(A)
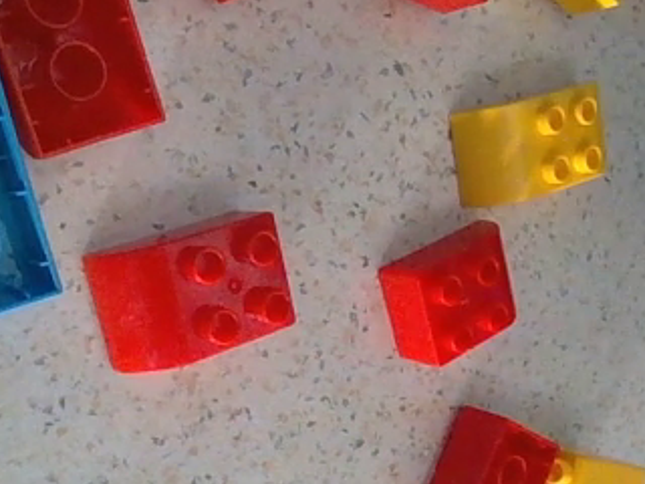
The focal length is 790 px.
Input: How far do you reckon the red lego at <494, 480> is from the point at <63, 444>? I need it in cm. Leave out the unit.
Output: 14.0
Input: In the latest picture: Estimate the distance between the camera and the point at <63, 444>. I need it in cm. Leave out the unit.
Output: 19.7
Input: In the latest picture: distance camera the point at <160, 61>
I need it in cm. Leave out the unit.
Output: 20.8
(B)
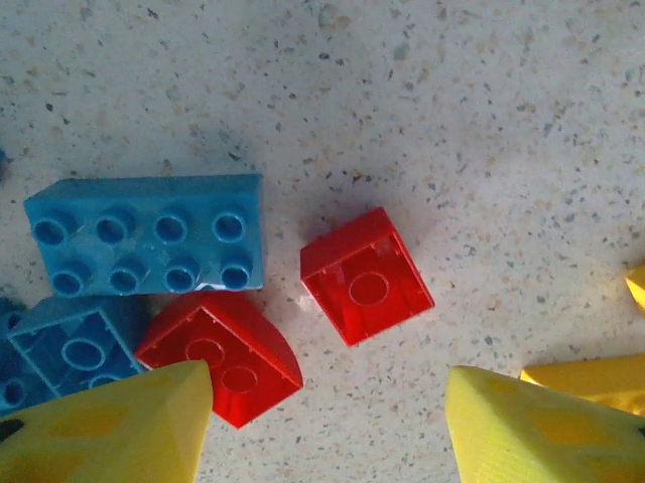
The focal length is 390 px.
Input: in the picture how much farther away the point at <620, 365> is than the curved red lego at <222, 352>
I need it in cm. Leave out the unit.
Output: 3.8
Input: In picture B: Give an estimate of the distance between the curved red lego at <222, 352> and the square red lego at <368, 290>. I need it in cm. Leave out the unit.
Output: 5.2
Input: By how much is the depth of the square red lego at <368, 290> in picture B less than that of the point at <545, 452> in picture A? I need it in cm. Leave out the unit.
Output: 14.6
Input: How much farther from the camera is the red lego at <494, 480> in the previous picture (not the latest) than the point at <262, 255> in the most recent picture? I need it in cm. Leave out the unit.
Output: 13.8
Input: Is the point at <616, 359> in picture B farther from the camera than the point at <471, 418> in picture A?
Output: No
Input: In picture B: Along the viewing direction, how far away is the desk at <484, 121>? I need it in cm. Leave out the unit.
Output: 12.3
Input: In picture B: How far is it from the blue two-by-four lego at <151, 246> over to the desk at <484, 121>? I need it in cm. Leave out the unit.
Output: 10.8
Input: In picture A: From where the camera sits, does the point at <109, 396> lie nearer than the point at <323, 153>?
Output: Yes
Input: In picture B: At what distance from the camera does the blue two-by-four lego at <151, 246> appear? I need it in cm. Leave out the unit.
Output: 11.3
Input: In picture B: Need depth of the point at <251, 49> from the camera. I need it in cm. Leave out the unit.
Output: 11.0
